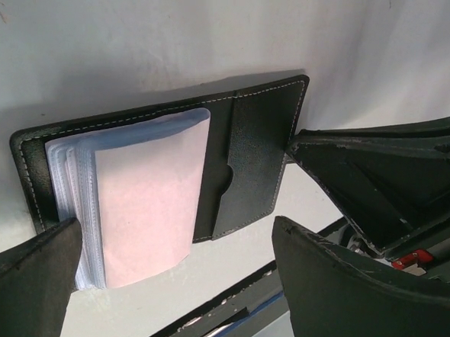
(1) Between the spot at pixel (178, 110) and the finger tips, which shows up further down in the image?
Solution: The finger tips.
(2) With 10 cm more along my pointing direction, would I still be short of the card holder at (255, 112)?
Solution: No.
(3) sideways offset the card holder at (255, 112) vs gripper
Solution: Right by 4.3 cm.
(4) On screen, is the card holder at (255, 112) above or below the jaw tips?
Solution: Above.
